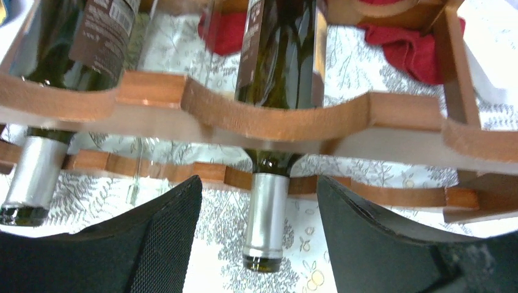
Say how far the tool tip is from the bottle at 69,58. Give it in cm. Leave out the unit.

19.4

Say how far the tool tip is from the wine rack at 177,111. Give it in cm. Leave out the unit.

6.6

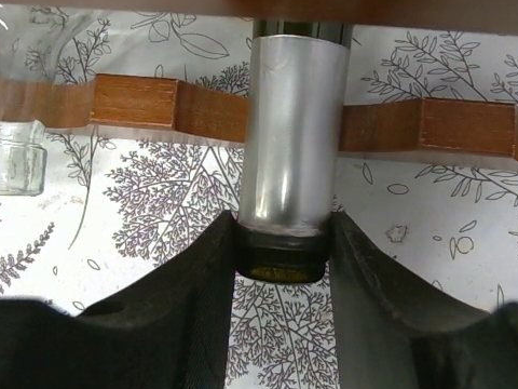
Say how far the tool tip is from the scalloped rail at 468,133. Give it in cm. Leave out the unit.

6.1

